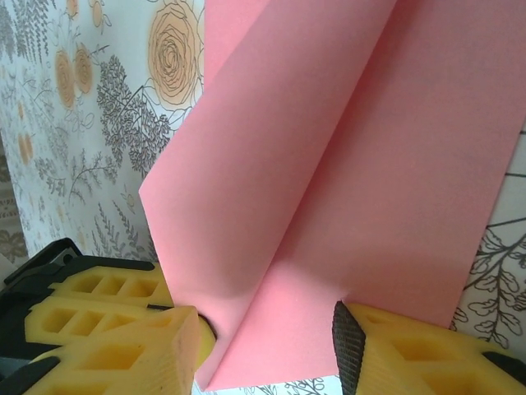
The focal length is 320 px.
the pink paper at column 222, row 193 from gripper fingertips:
4.0 cm
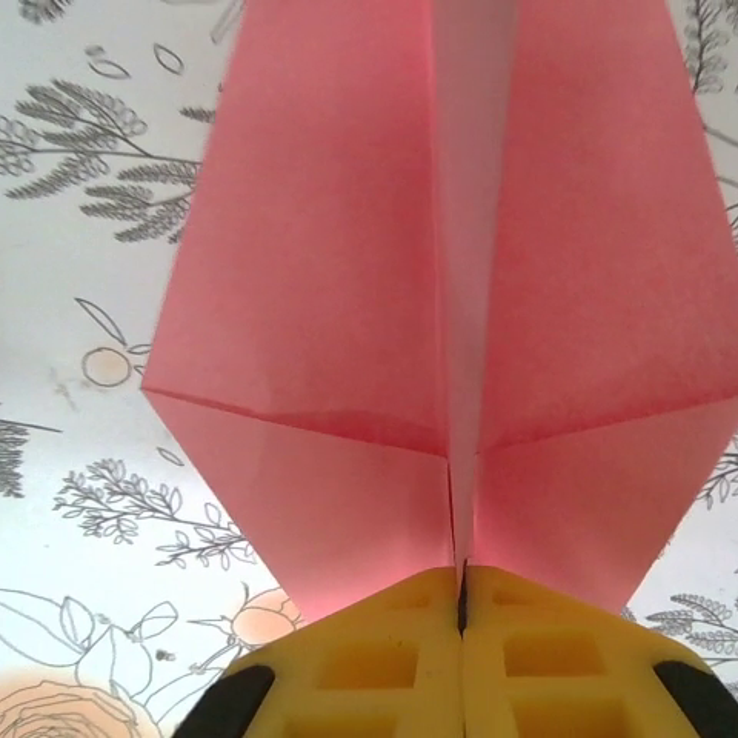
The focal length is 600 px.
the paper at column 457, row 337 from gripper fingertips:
4.5 cm
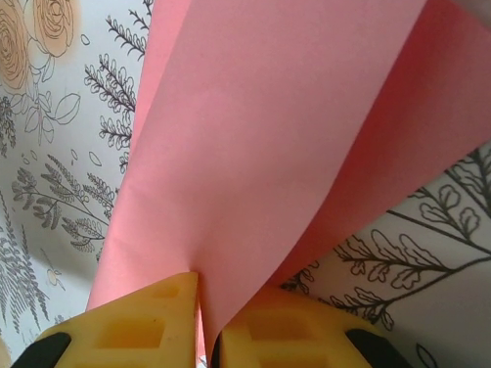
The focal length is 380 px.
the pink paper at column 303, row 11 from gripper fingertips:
6.7 cm
